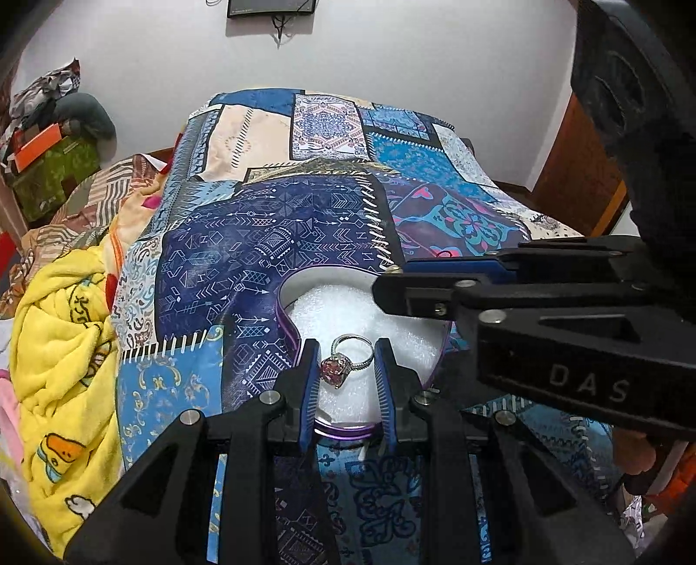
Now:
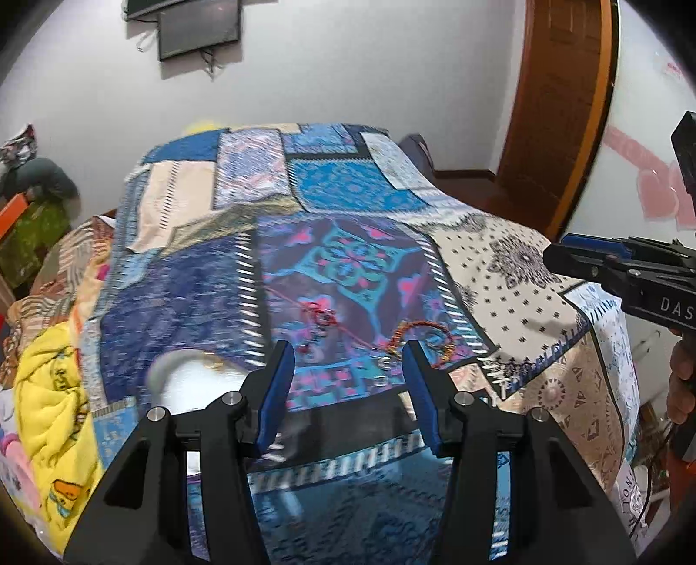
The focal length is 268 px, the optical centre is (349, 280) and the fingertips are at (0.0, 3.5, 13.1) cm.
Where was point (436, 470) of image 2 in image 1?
[558, 417]
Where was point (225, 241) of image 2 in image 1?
[343, 179]
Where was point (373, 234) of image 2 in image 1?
[478, 208]
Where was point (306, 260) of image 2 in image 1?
[433, 213]
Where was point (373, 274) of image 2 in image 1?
[490, 240]
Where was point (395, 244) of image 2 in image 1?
[499, 221]
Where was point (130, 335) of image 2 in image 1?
[218, 254]
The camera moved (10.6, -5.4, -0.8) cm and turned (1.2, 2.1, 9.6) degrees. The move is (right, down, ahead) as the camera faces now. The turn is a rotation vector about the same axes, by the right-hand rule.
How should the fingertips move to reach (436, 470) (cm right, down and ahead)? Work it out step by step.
In image 1: (558, 417)
Lens distortion: too large to triangulate
Depth ≈ 14.5 cm
Right of the camera ≈ 6.1 cm
Down from the camera ≈ 13.3 cm
Offset = (right, down, depth) − fingertips = (6.1, 13.3, 14.5) − (0.0, 3.5, 13.1) = (6.1, 9.8, 1.4) cm
Would closing now pinch that exact spot? no
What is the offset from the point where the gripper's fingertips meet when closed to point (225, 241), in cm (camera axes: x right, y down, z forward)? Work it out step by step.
In image 1: (343, 179)
Lens distortion: too large to triangulate
Depth ≈ 27.7 cm
Right of the camera ≈ -13.9 cm
Down from the camera ≈ -4.3 cm
Offset = (right, down, depth) − fingertips = (-13.9, -4.3, 27.7) − (0.0, 3.5, 13.1) = (-13.9, -7.8, 14.6) cm
Would closing now pinch that exact spot? no
